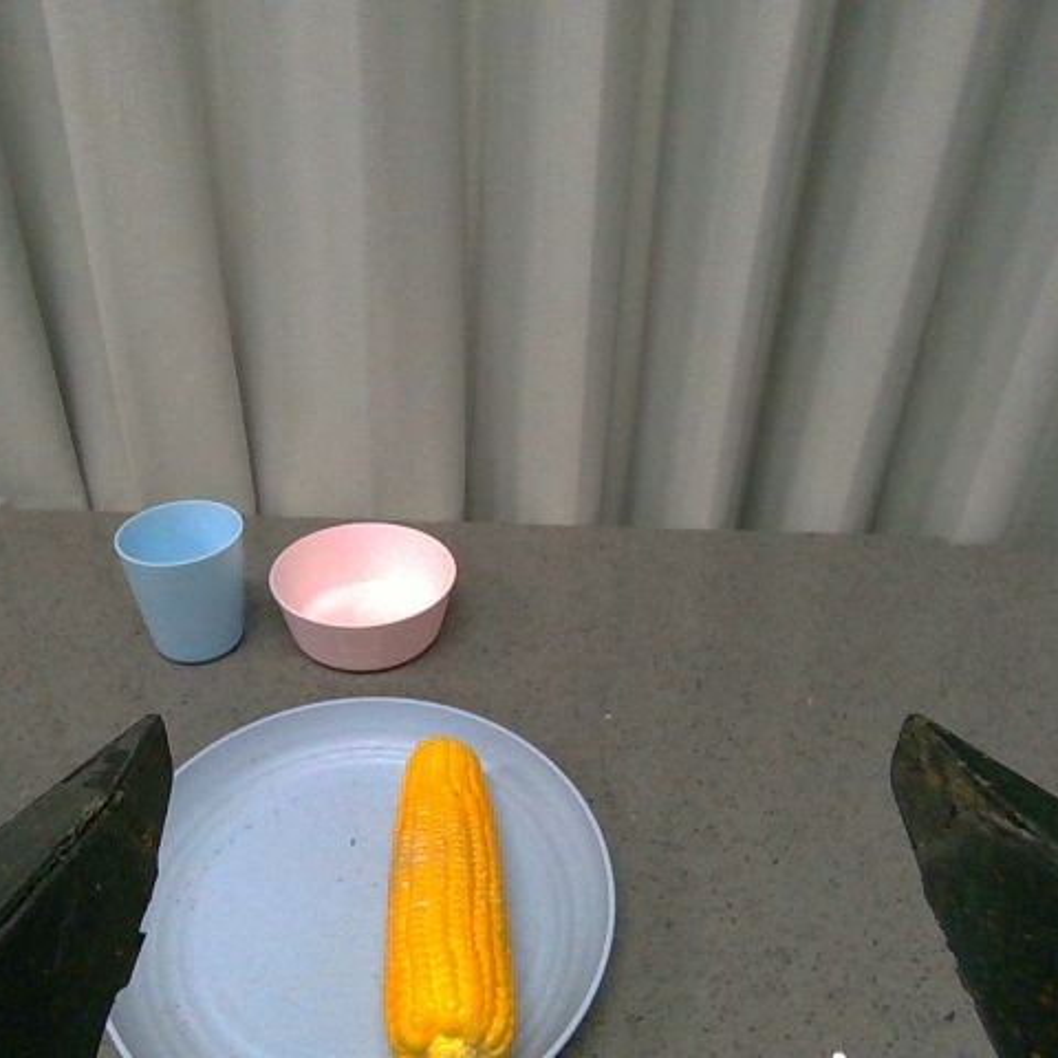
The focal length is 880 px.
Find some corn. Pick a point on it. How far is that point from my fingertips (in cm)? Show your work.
Where the fingertips would meet: pixel (510, 736), depth ≈ 10.0 cm
Corn: pixel (446, 891), depth ≈ 35.3 cm
Forward = object depth - fingertip depth = 35.3 - 10.0 = 25.3 cm
Right of the fingertips ≈ -0.6 cm
Down from the fingertips ≈ 11.9 cm
Total distance = sqrt(forward^2 + right^2 + down^2) = sqrt(25.3^2 + (-0.6)^2 + 11.9^2) = 28.0 cm
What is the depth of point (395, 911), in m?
0.355
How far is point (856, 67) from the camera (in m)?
0.561
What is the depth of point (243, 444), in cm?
69.5
